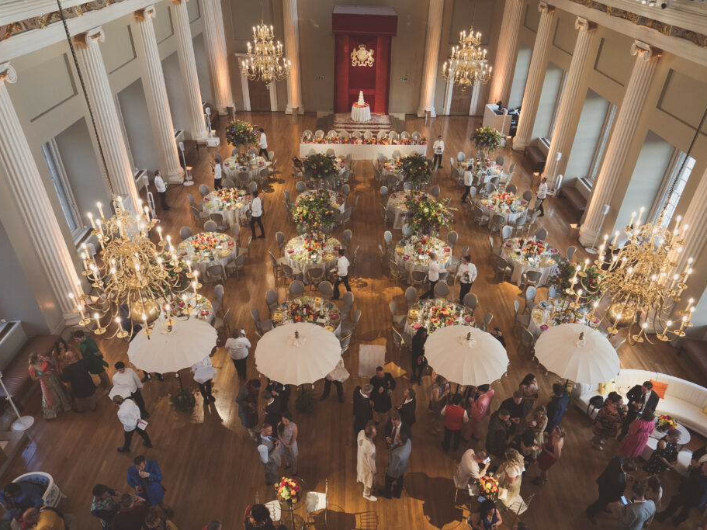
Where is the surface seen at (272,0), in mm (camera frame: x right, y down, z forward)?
(-3404, -11182, 20417)

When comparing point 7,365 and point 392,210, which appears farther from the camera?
point 392,210

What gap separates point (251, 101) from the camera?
22.8 m

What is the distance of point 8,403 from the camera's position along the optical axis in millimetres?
8238

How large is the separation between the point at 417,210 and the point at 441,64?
44.0 ft

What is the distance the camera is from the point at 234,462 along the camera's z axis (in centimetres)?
772

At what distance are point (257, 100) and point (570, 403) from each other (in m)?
19.3

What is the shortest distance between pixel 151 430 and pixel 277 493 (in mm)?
2951

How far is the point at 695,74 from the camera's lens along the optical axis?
9.53m

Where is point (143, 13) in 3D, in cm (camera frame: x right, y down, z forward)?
(-573, -688, 1329)

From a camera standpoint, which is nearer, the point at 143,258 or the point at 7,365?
the point at 143,258

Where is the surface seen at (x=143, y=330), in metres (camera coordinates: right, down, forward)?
(-2.61, 0.81, 6.05)

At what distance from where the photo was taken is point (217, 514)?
699cm

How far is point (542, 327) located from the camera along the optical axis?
30.8 ft

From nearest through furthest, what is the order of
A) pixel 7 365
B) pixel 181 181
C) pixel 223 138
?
pixel 7 365
pixel 181 181
pixel 223 138

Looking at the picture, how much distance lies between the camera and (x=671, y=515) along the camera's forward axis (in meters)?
6.98

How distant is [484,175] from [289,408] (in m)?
10.2

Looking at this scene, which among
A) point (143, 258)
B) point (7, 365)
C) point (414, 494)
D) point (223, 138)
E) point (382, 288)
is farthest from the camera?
point (223, 138)

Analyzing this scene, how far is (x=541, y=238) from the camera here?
12.5 meters

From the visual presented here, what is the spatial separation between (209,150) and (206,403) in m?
12.8

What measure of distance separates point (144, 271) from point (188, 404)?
3.29m

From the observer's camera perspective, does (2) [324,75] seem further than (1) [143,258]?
Yes

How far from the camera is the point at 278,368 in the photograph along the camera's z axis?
7071mm
